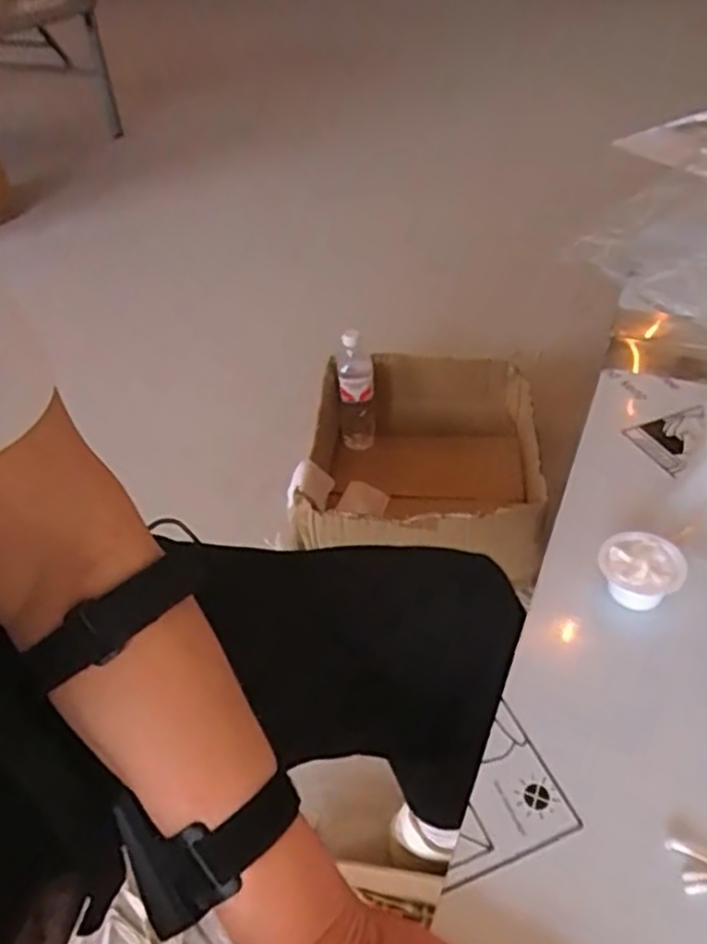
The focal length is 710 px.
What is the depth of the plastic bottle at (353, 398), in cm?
128.7
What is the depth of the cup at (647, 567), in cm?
48.5
